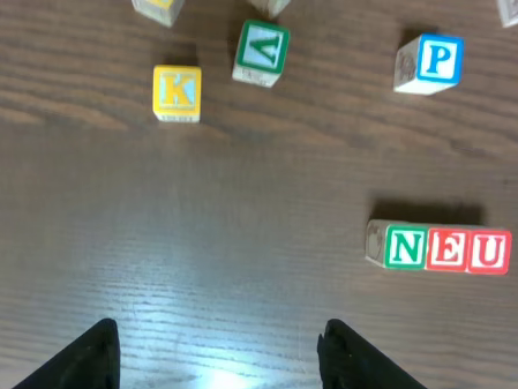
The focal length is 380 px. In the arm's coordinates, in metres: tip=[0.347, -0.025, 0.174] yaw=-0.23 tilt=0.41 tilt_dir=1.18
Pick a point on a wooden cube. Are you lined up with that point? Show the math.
Wooden cube: at (177, 80)
Going straight down, the gripper lands at: (198, 241)
Gap right in the image ≈ -0.015 m
Gap up in the image ≈ 0.107 m
Image right, in the arm's axes = (cos(yaw), sin(yaw)) = (cos(-0.23), sin(-0.23)) = (0.974, -0.228)
Image up, in the arm's axes = (-sin(yaw), cos(yaw)) = (0.228, 0.974)
Move = gap right × image right + gap up × image up = -0.015 × (0.974, -0.228) + 0.107 × (0.228, 0.974) = (0.010, 0.108) m
Target = tip + move = (0.347, -0.025) + (0.010, 0.108) = (0.357, 0.083) m
Distance to move = √(0.010² + 0.108²) = 0.108 m
Lined up (within 0.02 m)? 0.108 ≥ 0.02, so no
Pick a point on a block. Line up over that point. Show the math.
Block: at (428, 69)
Going straight down, the gripper lands at: (198, 241)
Gap right in the image ≈ 0.151 m
Gap up in the image ≈ 0.119 m
Image right, in the arm's axes = (cos(yaw), sin(yaw)) = (cos(-0.23), sin(-0.23)) = (0.974, -0.228)
Image up, in the arm's axes = (-sin(yaw), cos(yaw)) = (0.228, 0.974)
Move = gap right × image right + gap up × image up = 0.151 × (0.974, -0.228) + 0.119 × (0.228, 0.974) = (0.174, 0.081) m
Target = tip + move = (0.347, -0.025) + (0.174, 0.081) = (0.521, 0.056) m
Distance to move = √(0.174² + 0.081²) = 0.192 m
Lined up before the move (within 0.02 m)? 0.192 ≥ 0.02, so no
